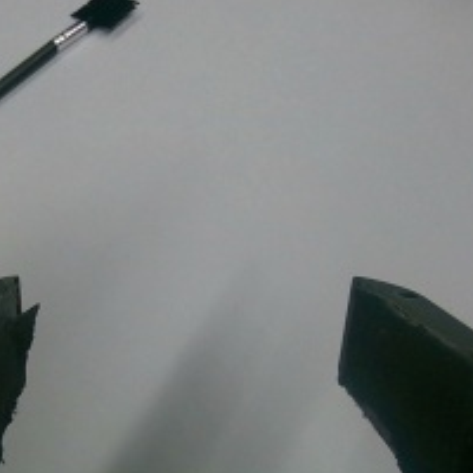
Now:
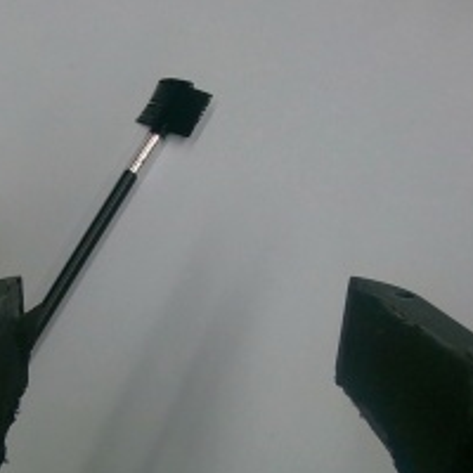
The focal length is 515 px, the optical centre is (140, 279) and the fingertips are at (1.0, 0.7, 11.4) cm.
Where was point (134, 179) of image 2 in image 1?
[55, 50]
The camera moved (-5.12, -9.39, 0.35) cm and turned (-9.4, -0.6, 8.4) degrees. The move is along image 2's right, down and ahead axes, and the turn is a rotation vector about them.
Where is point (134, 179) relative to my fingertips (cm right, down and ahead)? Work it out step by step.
In image 1: (55, 50)
Lens distortion: small
Without the rotation = (55, 50) rotated by (9.4, 0.6, -8.4) degrees = (11, -43)
Parallax in y = -43 − 179 = -222 px
Pixels from centre = -43 − 279 = -322 px
Depth = (focal length × move down − pixels from centre × move ahead) ÷ parallax = (515 × (-9.39) − (-322) × 0.35) ÷ (-222) = (-4835.85 − (-112.7)) ÷ (-222) = -4723.15 ÷ (-222) = 21.3 cm
Right of the camera = (x − centre x) × depth ÷ focal length = (134 − 140) × 21.3 ÷ 515 = -0.2 cm
Down from the camera = (y − centre y) × depth ÷ focal length = (179 − 279) × 21.3 ÷ 515 = -4.1 cm
Offset = (right, down, depth) − fingertips = (-0.2, -4.1, 21.3) − (1.0, 0.7, 11.4) = (-1.2, -4.8, 9.9) cm
Between the fingers? no
